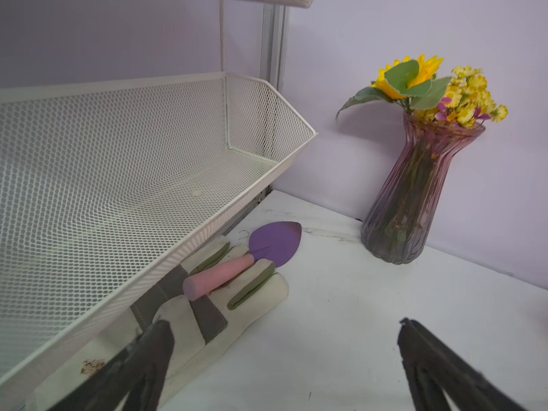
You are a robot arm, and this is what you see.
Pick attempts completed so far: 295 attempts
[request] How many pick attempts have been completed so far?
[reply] So far, 295 attempts have been completed.
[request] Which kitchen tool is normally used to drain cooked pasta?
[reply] A colander
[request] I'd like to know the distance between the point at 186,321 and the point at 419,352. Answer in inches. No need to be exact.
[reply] 10 in
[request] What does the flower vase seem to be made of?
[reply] Tinted, see-through glass
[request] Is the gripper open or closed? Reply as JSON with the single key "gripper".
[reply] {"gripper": "open"}
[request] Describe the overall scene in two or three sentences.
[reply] A pale tabletop stands against a plain, light wall, with a vase of flowers towards the right and a white mesh basket on the left. Beside the basket, a small trowel lies on top of what looks like a fabric glove. Two dark gripper fingers reach in from the bottom of the view.
